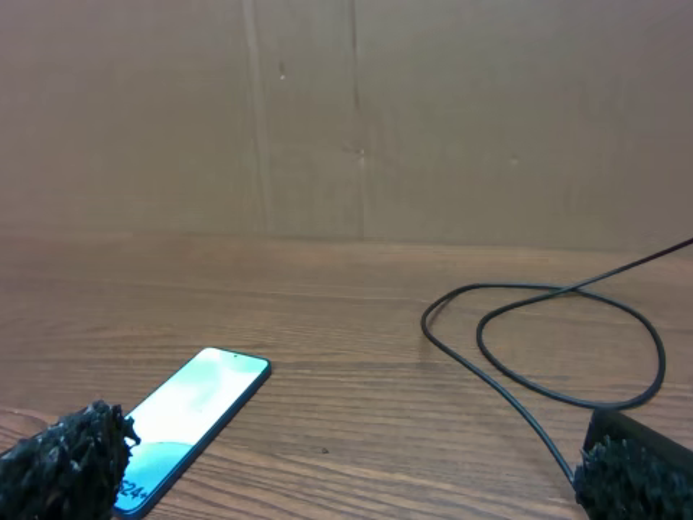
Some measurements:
**Question:** I need to know which of pixel <602, 142> and pixel <140, 351> is farther from the camera. Format: JSON
**Answer:** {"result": "pixel <602, 142>"}

**Question:** Of the two, pixel <458, 230> and pixel <195, 343>, which is closest to the camera? Format: JSON
**Answer:** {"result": "pixel <195, 343>"}

**Question:** What depth does the camera see pixel <454, 301> at? In centimeters, please. Format: JSON
**Answer:** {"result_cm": 50}

**Question:** So how far away from us is pixel <211, 309> in this picture? In centimeters, please. Format: JSON
**Answer:** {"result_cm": 52}

